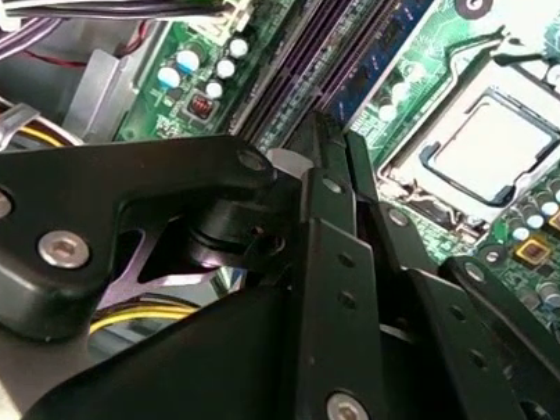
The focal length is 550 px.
Input: how far away is the spot at pixel (258, 392) from the camera in this shot
Output: about 72 mm
Input: how far away is the spot at pixel (101, 99) from the camera in this shot
Output: about 210 mm
Input: how far away is the spot at pixel (70, 369) from the camera in this shot
Output: about 73 mm
Input: how far away is the spot at pixel (337, 291) from the camera in this shot
Output: about 86 mm
Input: how far away is the spot at pixel (300, 301) from the camera in this shot
Output: about 82 mm
